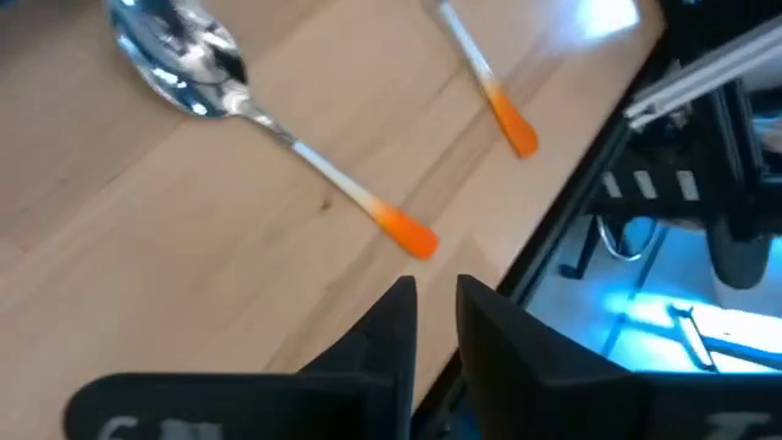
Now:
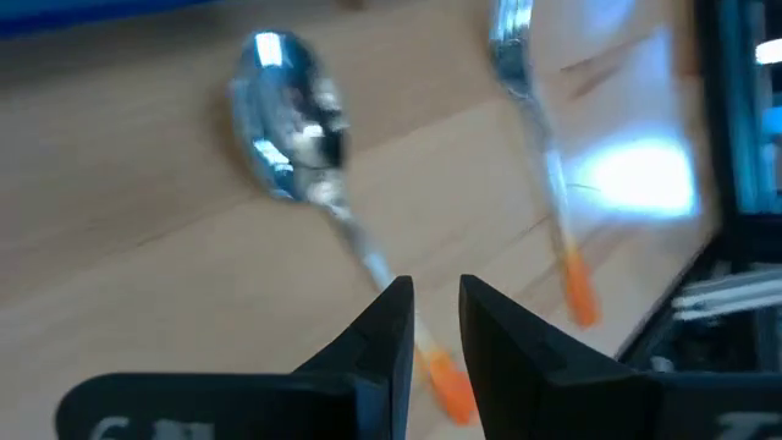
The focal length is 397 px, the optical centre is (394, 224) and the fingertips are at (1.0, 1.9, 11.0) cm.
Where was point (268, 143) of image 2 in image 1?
[157, 69]
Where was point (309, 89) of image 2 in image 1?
[174, 11]
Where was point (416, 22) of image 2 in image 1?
out of view
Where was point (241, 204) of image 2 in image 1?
[169, 131]
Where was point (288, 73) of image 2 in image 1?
[146, 3]
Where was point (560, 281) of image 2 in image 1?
[493, 119]
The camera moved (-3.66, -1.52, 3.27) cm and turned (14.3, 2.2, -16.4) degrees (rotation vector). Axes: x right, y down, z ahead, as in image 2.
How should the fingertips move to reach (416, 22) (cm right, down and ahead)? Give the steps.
Same point in image 1: out of view, so can't triangulate
Depth by eye ≈ 15.9 cm
Right of the camera = (x - centre x) × depth / focal length = (416 - 394) × 15.9 / 397 = 0.9 cm
Down from the camera = (y - centre y) × depth / focal length = (22 - 224) × 15.9 / 397 = -8.1 cm
Offset = (right, down, depth) - fingertips = (0.9, -8.1, 15.9) - (1.0, 1.9, 11.0) = (-0.1, -10.0, 4.9) cm
If I closed now, would that point be between the fingertips? no
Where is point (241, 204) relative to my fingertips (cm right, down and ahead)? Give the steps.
Same point in image 1: (169, 131)
Lens distortion: small
With the camera's turn undone = (169, 131) rotated by (-14.3, -2.2, 16.4) degrees = (180, 170)
Parallax in x = 180 - 241 = -61 px
Pixels from centre = 180 - 394 = -214 px
Depth = (focal length × move right - pixels from centre × move ahead) / parallax = (397 × (-3.66) - (-214) × 3.27) / (-61) = (-1453.02 - (-699.78)) / (-61) = -753.24 / (-61) = 12.3 cm
Right of the camera = (x - centre x) × depth / focal length = (241 - 394) × 12.3 / 397 = -4.7 cm
Down from the camera = (y - centre y) × depth / focal length = (204 - 224) × 12.3 / 397 = -0.6 cm
Offset = (right, down, depth) - fingertips = (-4.7, -0.6, 12.3) - (1.0, 1.9, 11.0) = (-5.7, -2.5, 1.3) cm
If I closed now, would that point be between the fingertips? no
